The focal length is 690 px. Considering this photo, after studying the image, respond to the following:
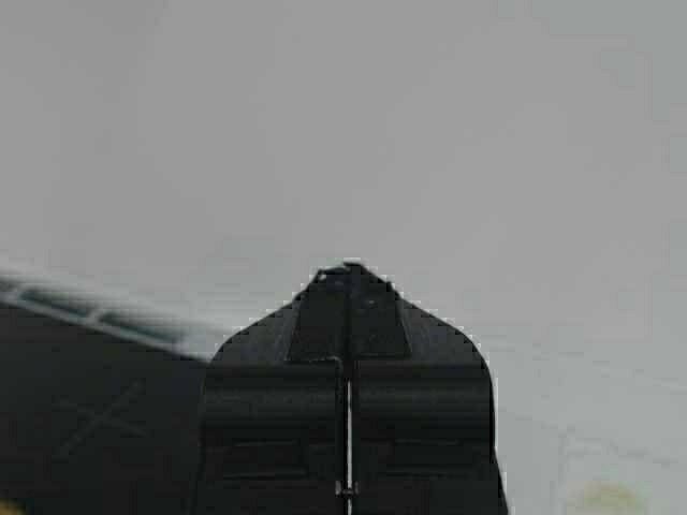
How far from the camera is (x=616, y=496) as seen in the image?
2.157ft
